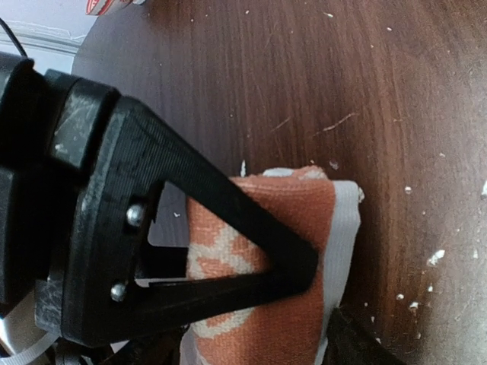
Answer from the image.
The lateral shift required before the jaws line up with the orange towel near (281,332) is 1.1 cm right.
